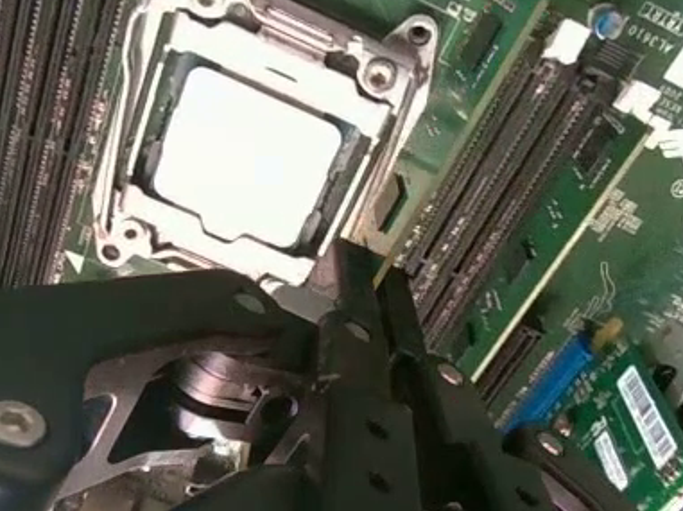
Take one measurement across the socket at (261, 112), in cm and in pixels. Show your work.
Real span ≈ 7.7 cm
Endpoints: (123, 81), (406, 145)
Apparent span = √((406 - 123)² + (145 - 81)²) = 290 px
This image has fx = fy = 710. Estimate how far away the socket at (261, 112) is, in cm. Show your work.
Depth = focal length × real span / apparent span = 710 × 7.7 / 290 = 18.9 cm
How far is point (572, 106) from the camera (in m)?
0.179
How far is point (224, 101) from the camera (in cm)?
18.4
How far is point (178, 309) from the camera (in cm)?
10.7
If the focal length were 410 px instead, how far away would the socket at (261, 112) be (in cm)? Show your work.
Depth = focal length × real span / apparent span = 410 × 7.7 / 290 = 10.9 cm
